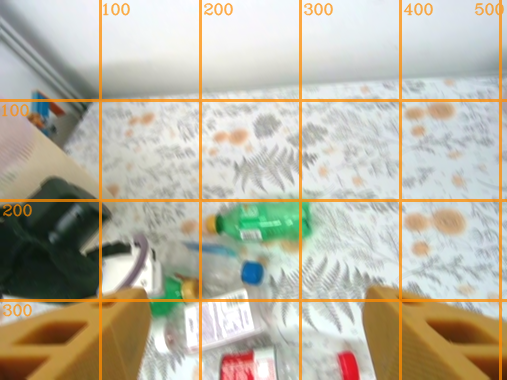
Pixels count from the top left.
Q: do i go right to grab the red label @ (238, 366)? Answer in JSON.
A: {"answer": false}
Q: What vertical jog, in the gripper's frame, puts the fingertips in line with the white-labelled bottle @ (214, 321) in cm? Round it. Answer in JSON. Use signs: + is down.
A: {"down_cm": 27}
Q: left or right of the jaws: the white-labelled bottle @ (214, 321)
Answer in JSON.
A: {"answer": "left"}
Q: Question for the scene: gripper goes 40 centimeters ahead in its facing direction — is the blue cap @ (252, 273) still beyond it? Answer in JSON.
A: {"answer": false}
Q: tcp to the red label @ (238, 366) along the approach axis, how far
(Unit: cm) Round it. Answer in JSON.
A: {"answer_cm": 16}
